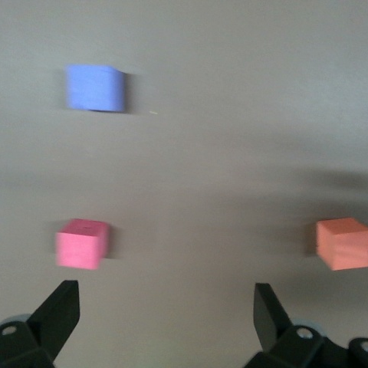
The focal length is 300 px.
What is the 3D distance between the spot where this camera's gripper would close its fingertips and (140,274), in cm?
40.1

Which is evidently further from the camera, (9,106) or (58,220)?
(58,220)

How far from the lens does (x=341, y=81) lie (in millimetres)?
453

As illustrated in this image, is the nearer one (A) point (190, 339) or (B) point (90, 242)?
(B) point (90, 242)

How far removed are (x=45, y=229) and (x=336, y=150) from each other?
51.4cm

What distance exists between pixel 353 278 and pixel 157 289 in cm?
36.1

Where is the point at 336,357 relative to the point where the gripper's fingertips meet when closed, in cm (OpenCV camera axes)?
(6.1, -0.6, -6.5)

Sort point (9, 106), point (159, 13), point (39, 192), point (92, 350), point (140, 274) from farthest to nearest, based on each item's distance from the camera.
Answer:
point (92, 350) > point (140, 274) > point (39, 192) > point (9, 106) > point (159, 13)

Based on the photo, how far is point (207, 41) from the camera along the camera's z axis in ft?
1.453

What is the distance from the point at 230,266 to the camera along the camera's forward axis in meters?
0.535

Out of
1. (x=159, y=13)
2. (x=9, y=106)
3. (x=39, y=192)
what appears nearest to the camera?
(x=159, y=13)

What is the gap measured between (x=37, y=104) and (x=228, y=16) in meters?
0.323

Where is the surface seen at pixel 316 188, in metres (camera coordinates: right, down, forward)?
(0.222, 0.007, 0.497)

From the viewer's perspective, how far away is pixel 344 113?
0.464 m

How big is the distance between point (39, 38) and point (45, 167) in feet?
0.651

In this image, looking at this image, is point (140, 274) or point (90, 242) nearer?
point (90, 242)

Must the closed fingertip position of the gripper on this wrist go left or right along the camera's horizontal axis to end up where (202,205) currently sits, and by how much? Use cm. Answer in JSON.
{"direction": "right", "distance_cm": 4.0}

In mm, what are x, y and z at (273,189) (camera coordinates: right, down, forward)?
(150, 8, 498)

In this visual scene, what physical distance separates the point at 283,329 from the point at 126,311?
51.2 cm

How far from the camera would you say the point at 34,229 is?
1.727 ft

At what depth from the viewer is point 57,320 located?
0.416 feet

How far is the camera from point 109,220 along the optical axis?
519mm

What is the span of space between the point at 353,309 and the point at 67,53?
670 millimetres

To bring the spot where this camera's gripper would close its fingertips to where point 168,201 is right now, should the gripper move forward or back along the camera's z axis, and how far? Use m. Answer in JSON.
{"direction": "forward", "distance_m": 0.344}

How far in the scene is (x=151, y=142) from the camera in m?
0.483

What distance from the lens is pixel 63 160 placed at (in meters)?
0.494

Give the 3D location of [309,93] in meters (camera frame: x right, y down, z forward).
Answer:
(0.194, -0.141, 0.458)
